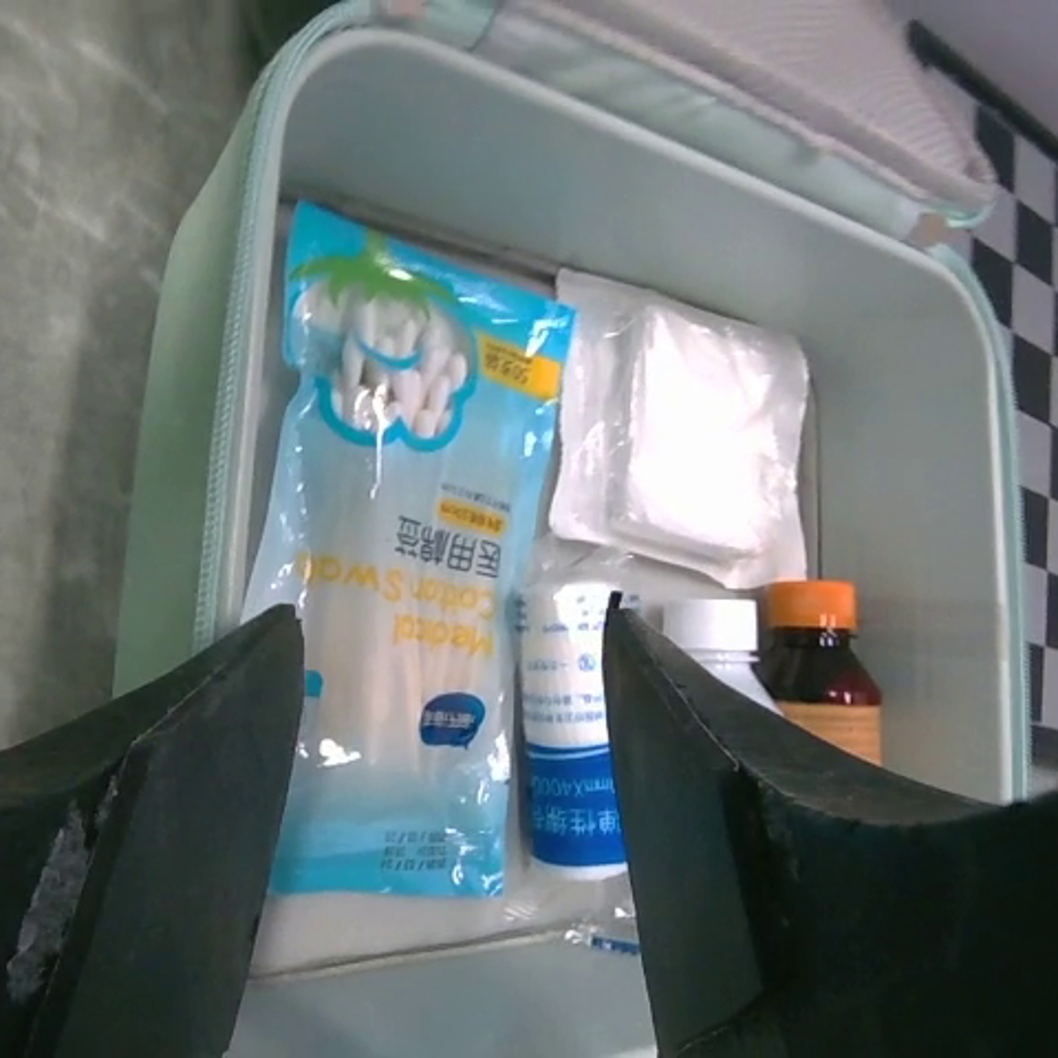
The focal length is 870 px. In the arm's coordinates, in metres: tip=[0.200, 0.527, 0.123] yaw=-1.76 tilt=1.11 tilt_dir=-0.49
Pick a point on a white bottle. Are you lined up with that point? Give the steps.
White bottle: at (717, 629)
Spot straight below the gripper: (278, 641)
Offset right in the picture ≈ 0.124 m
Offset up in the picture ≈ 0.004 m
Picture right, in the arm's axes = (cos(yaw), sin(yaw)) = (cos(-1.76), sin(-1.76)) = (-0.188, -0.982)
Picture up, in the arm's axes = (-sin(yaw), cos(yaw)) = (0.982, -0.188)
Move = offset right × picture right + offset up × picture up = 0.124 × (-0.188, -0.982) + 0.004 × (0.982, -0.188) = (-0.019, -0.123) m
Goal = tip + move = (0.200, 0.527) + (-0.019, -0.123) = (0.181, 0.404) m
Distance to move = √((-0.019)² + (-0.123)²) = 0.124 m
Lined up (within 0.02 m)? 0.124 ≥ 0.02, so no
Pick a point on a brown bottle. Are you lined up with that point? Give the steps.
Brown bottle: at (814, 677)
Spot straight below the gripper: (278, 641)
Offset right in the picture ≈ 0.169 m
Offset up in the picture ≈ -0.010 m
Picture right, in the arm's axes = (cos(yaw), sin(yaw)) = (cos(-1.76), sin(-1.76)) = (-0.188, -0.982)
Picture up, in the arm's axes = (-sin(yaw), cos(yaw)) = (0.982, -0.188)
Move = offset right × picture right + offset up × picture up = 0.169 × (-0.188, -0.982) + (-0.010) × (0.982, -0.188) = (-0.042, -0.164) m
Goal = tip + move = (0.200, 0.527) + (-0.042, -0.164) = (0.158, 0.363) m
Distance to move = √((-0.042)² + (-0.164)²) = 0.169 m
Lined up (within 0.02 m)? 0.169 ≥ 0.02, so no
